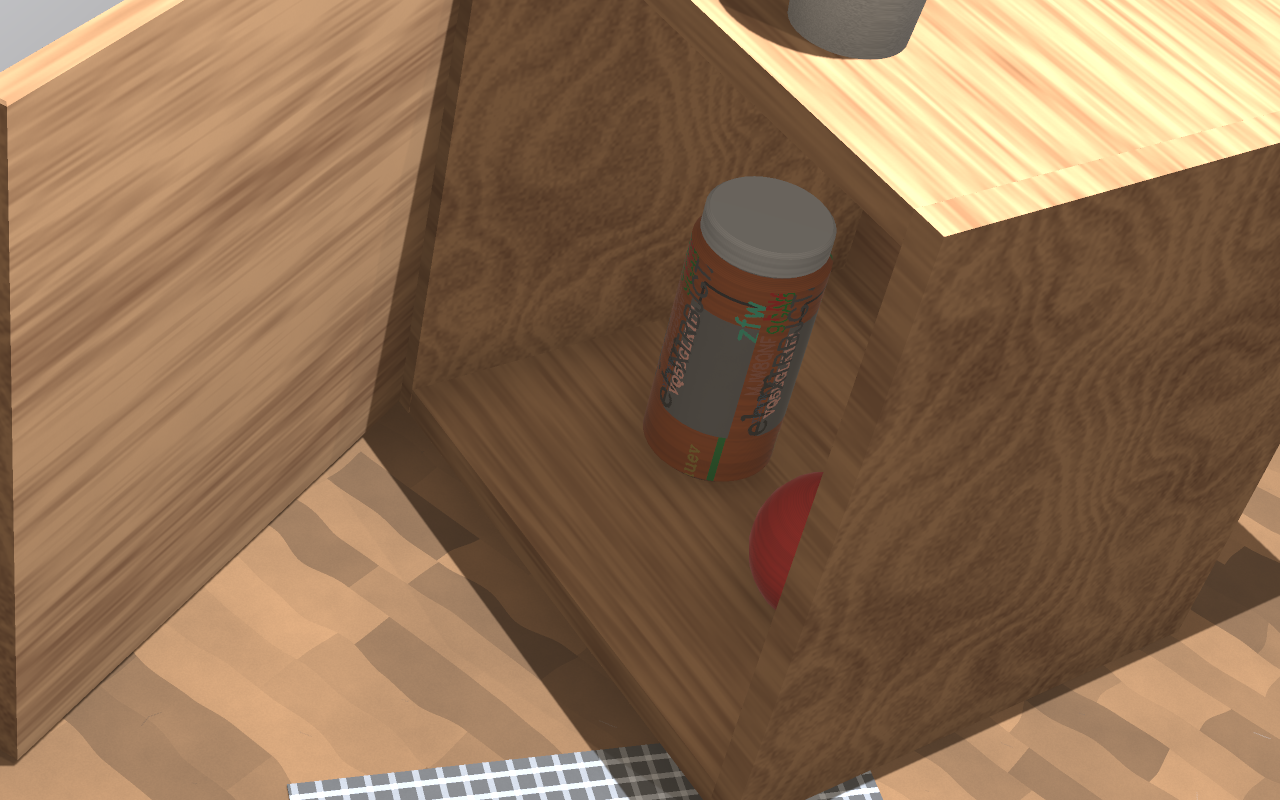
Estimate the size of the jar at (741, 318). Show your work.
Real size: about 15.8 cm
Edge pixels: (696, 477), (781, 180)
Size in the image = sqrt((781 - 696)^2 + (477 - 180)^2) = 309 px
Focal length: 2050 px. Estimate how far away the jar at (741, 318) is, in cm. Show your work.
Distance = focal length * real size / size in the image = 2050 * 15.8 / 309 = 104.8 cm
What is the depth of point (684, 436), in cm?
102.6
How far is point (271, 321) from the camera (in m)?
0.886
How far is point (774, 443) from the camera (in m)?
1.049
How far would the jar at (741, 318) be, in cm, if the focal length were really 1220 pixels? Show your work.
Distance = focal length * real size / size in the image = 1220 * 15.8 / 309 = 62.4 cm
